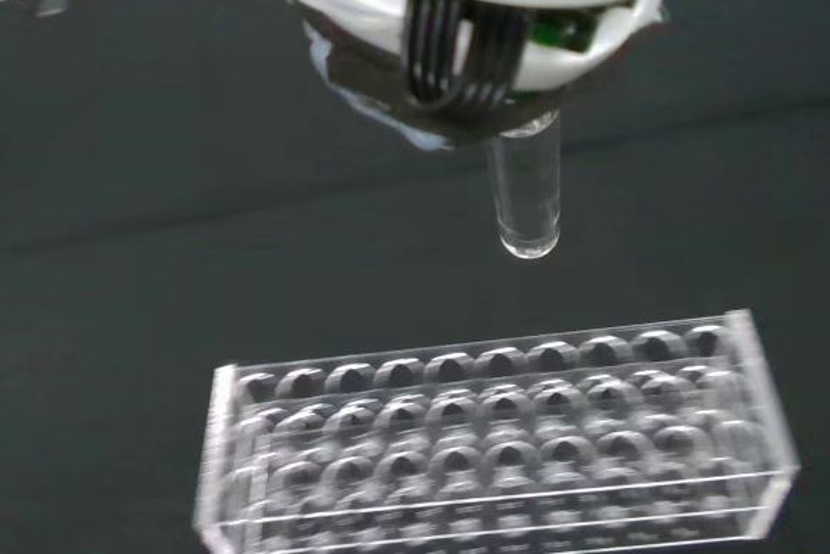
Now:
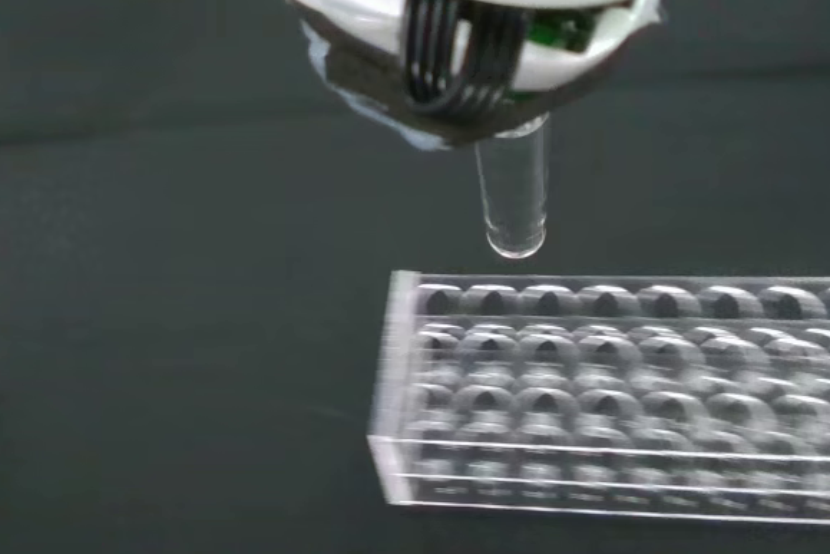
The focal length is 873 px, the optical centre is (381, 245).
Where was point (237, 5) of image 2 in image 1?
[90, 131]
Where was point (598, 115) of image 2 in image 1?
[416, 202]
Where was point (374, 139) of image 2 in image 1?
[218, 243]
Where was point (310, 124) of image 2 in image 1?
[159, 235]
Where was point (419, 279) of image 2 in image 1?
[240, 372]
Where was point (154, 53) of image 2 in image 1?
[12, 183]
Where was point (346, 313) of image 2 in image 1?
[194, 408]
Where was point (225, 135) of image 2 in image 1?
[80, 253]
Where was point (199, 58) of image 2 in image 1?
[55, 183]
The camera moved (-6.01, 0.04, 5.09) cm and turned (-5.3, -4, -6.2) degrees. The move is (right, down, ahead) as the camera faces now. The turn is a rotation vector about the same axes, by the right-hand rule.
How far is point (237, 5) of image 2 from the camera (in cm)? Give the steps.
In image 1: (90, 131)
Lens distortion: small
Corrected for the turn = (90, 131) rotated by (5.3, 4, 6.2) degrees = (170, 23)
Shift in x = 170 − 237 = -67 px
Pixels from centre = 170 − 381 = -211 px
Depth = (focal length × move right − pixels from centre × move ahead) ÷ shift = (873 × (-6.01) − (-211) × 5.09) ÷ (-67) = (-5246.73 − (-1073.99)) ÷ (-67) = -4172.74 ÷ (-67) = 62.3 cm
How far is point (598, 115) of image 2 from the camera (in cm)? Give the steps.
In image 1: (416, 202)
Lens distortion: small
Corrected for the turn = (416, 202) rotated by (5.3, 4, 6.2) degrees = (487, 128)
Shift in x = 487 − 598 = -111 px
Pixels from centre = 487 − 381 = 106 px
Depth = (focal length × move right − pixels from centre × move ahead) ÷ shift = (873 × (-6.01) − 106 × 5.09) ÷ (-111) = (-5246.73 − 539.54) ÷ (-111) = -5786.27 ÷ (-111) = 52.1 cm
